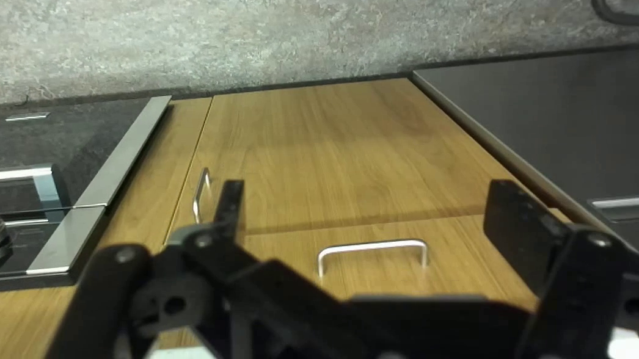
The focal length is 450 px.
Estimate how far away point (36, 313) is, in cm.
45.3
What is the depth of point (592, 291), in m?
0.088
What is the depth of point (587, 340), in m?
0.074
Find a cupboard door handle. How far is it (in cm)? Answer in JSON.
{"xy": [410, 242], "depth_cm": 43.9}
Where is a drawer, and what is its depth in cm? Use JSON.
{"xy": [350, 155], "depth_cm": 70.7}
